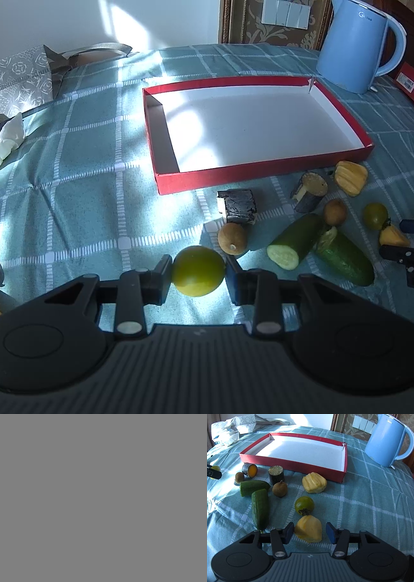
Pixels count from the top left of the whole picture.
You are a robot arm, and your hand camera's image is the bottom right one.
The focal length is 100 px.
From the viewpoint of this photo, the tray @ <290, 464> is 23cm away.
Between the green tomato @ <304, 504> and pixel <320, 492>, the one that lies farther from the camera is pixel <320, 492>.
The distance from the camera to pixel <324, 481> is 21cm.
